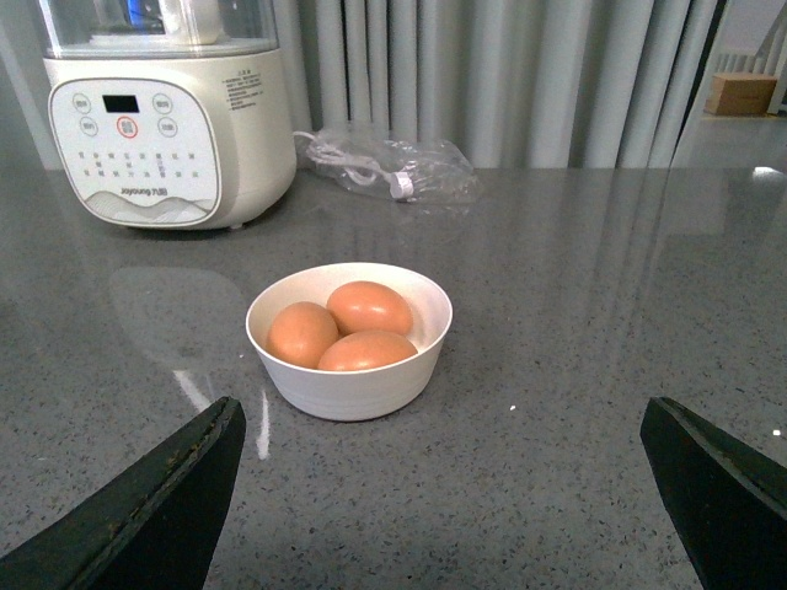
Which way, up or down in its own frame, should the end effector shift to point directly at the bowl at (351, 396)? Down.
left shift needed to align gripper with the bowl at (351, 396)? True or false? True.
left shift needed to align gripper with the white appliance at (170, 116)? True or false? True.
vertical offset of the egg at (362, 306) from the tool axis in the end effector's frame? Down: 8.7 cm.
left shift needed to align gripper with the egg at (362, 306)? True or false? True.
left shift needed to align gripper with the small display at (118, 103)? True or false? True.
